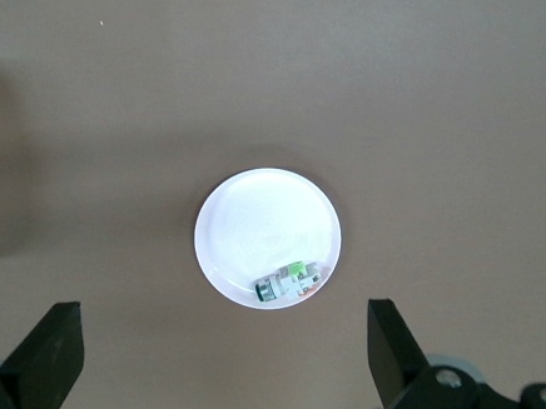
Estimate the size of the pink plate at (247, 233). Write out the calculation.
True size ≈ 18.6 cm
Edges: (194, 238), (341, 238)
Apparent size = 341 - 194 = 147 px
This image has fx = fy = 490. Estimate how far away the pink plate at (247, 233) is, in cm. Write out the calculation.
Depth = focal length × true size / apparent size = 490 × 18.6 / 147 = 62.0 cm
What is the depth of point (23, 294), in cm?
63.9
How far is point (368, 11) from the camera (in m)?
0.589
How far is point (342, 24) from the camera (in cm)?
59.1
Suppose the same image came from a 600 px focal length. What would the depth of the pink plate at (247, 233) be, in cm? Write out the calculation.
Depth = focal length × true size / apparent size = 600 × 18.6 / 147 = 75.9 cm
